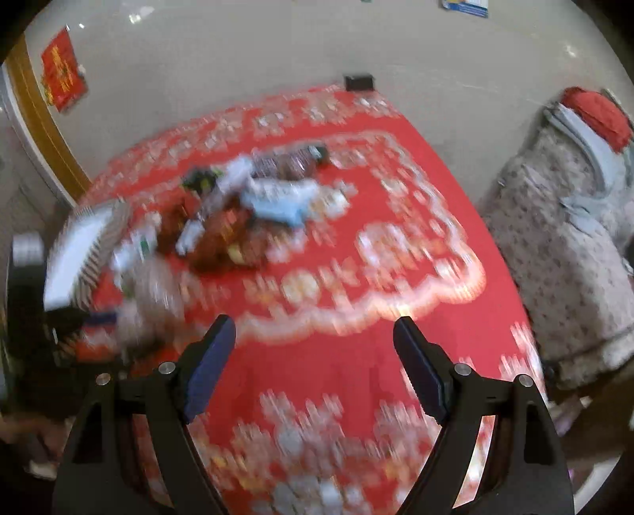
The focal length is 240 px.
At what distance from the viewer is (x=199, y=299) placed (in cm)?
21.1

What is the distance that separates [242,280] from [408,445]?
0.634 ft

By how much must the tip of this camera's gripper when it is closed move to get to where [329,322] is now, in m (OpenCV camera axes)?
(0.011, 0.011, 0.054)

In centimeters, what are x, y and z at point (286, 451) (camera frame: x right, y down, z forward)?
(-1.9, 13.3, 13.1)

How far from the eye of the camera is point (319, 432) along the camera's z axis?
0.137 m

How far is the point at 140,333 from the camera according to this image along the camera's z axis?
0.534ft

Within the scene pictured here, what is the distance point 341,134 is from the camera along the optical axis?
13.27 inches

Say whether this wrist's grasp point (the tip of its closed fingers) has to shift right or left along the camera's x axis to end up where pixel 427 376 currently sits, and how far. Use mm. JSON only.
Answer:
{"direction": "right", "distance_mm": 40}

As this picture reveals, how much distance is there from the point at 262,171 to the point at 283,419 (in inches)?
9.38

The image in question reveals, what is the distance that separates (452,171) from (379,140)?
65.0 centimetres

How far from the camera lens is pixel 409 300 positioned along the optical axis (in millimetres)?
182

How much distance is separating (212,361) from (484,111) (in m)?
0.951

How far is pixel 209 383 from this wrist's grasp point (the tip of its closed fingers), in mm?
66

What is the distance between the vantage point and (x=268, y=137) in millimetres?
365

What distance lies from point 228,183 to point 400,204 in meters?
0.175

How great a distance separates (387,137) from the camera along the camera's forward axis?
12.50 inches

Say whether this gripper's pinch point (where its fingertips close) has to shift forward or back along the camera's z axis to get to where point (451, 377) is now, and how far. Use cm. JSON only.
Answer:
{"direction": "back", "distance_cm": 6.1}

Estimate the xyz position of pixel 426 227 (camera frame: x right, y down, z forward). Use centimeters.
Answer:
(11.0, -3.2, 21.8)

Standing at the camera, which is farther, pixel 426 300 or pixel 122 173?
pixel 122 173

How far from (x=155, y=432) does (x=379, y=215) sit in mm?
239

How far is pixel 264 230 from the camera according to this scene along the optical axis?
24.6 cm

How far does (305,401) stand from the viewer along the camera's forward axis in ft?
0.498

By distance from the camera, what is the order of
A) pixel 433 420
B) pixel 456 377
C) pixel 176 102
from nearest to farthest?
pixel 456 377
pixel 433 420
pixel 176 102

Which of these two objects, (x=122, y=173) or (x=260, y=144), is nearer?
(x=260, y=144)

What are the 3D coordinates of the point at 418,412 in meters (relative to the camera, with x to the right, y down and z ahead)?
(0.072, 0.105, 0.134)

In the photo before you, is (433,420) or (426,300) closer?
(433,420)

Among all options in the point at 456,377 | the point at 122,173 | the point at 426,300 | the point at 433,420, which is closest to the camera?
the point at 456,377
